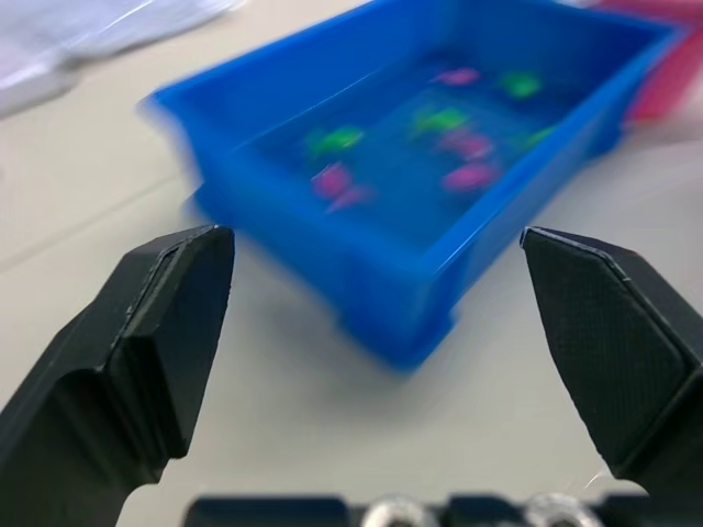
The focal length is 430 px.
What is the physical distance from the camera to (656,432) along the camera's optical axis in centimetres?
6.0

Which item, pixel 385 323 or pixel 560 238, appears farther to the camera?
pixel 385 323

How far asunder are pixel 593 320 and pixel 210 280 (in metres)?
0.069

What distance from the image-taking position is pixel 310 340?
0.209 meters

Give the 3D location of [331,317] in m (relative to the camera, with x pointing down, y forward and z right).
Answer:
(0.029, 0.218, -0.010)

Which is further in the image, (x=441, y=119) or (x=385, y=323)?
(x=441, y=119)

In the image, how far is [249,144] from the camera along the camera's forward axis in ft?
0.904

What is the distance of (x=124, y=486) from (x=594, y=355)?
0.078 metres

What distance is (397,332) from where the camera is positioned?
184 millimetres

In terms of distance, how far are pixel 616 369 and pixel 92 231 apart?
0.931ft

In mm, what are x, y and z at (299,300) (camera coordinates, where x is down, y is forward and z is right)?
(21, 224, -27)

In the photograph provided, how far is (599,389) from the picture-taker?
72 millimetres

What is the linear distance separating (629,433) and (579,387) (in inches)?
0.53

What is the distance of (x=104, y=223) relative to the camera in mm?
267

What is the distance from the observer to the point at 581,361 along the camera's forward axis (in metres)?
0.077

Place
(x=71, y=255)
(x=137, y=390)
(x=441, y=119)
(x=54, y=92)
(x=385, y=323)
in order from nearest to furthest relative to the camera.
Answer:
(x=137, y=390) < (x=385, y=323) < (x=71, y=255) < (x=441, y=119) < (x=54, y=92)

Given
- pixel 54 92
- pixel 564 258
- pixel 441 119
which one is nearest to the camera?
pixel 564 258

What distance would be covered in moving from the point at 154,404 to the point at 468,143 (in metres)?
0.269

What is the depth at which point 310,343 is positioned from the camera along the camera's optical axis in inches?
8.20

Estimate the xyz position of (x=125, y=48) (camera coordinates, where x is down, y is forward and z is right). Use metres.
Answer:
(-0.221, 0.444, -0.235)

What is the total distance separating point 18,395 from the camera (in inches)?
2.07

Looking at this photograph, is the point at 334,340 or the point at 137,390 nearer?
the point at 137,390

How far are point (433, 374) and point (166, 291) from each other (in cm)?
15.5
